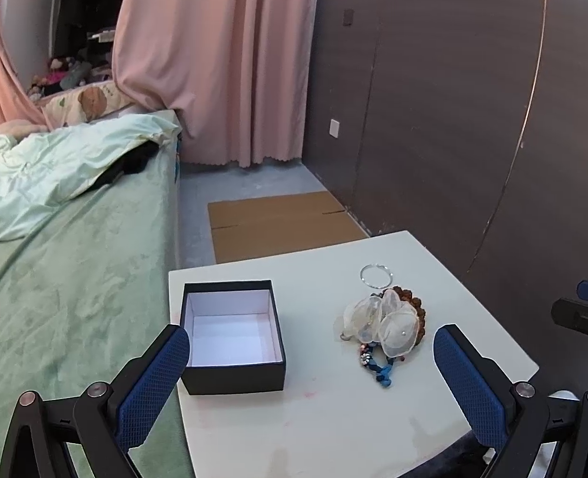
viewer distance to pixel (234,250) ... 1.174 metres
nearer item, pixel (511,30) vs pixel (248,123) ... pixel (511,30)
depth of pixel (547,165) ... 0.479 metres
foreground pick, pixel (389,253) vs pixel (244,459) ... pixel (244,459)
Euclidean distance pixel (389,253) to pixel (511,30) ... 0.692 metres
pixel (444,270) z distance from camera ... 0.448 metres
